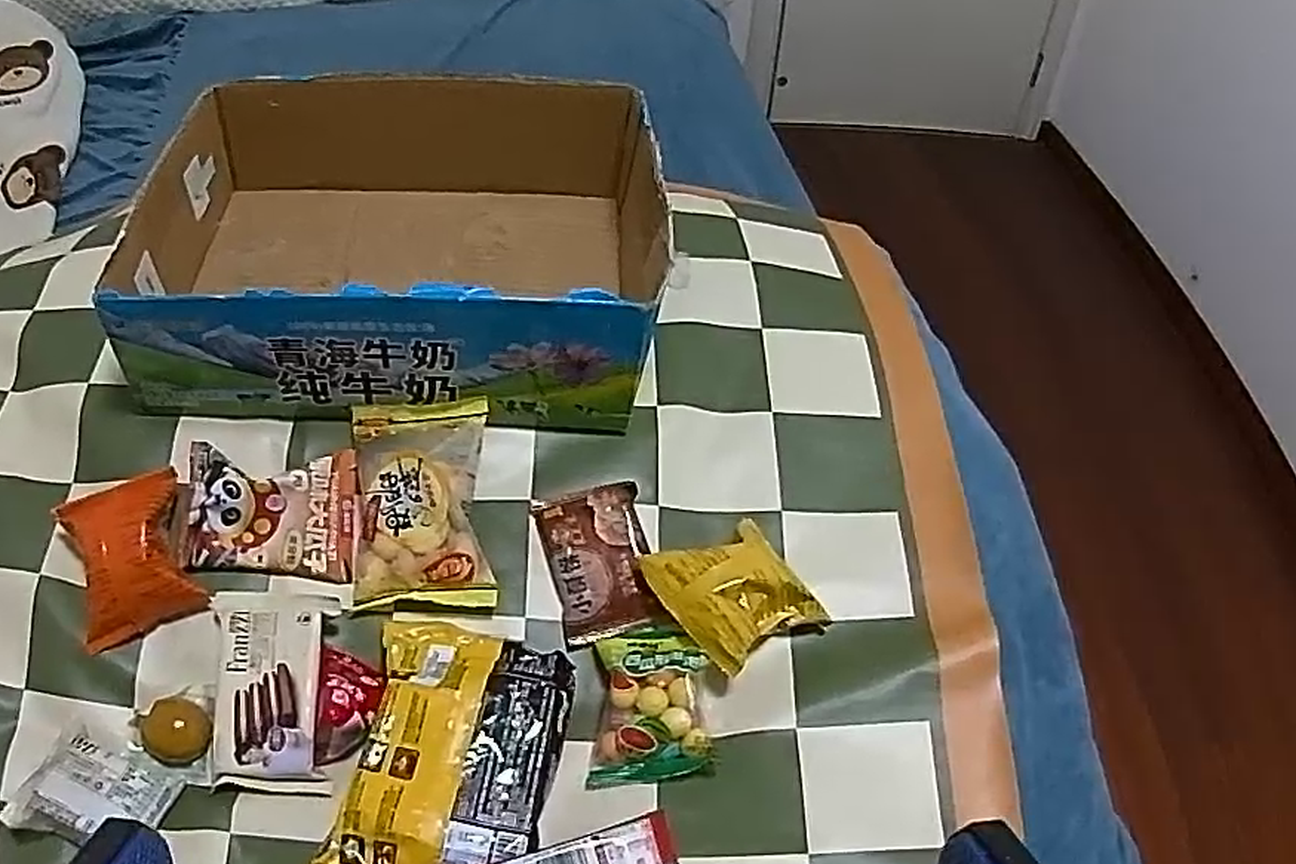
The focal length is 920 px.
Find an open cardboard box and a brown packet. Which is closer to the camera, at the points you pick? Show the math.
Open cardboard box: at (414, 301), depth ≈ 47.2 cm
Brown packet: at (592, 560), depth ≈ 52.8 cm
Comparison: 47.2 < 52.8
Closer: open cardboard box
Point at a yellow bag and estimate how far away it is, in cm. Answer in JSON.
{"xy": [733, 597], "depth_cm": 49.1}
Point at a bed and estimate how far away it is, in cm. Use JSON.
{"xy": [562, 20], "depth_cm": 147.4}
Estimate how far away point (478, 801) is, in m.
0.448
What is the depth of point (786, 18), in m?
1.813
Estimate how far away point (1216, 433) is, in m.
1.544
